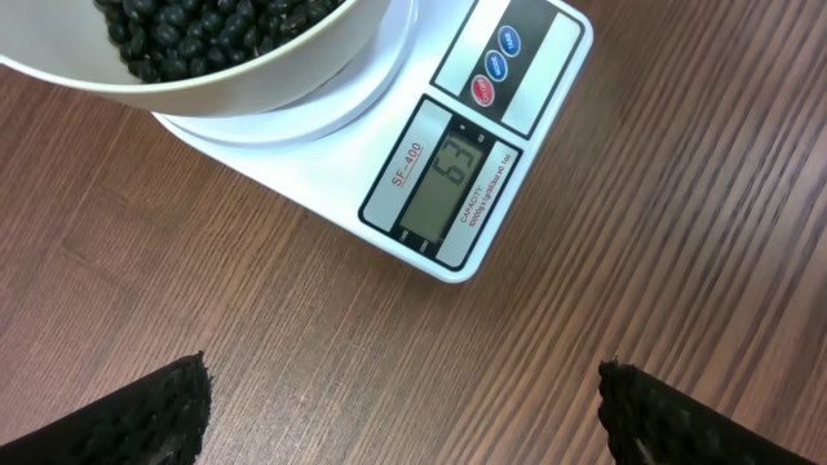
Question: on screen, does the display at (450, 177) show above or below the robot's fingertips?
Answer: above

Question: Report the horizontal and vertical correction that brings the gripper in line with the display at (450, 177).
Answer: 1.8 centimetres right; 0.8 centimetres up

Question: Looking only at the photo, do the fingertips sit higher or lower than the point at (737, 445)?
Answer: higher

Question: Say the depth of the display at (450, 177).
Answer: 19.9 centimetres

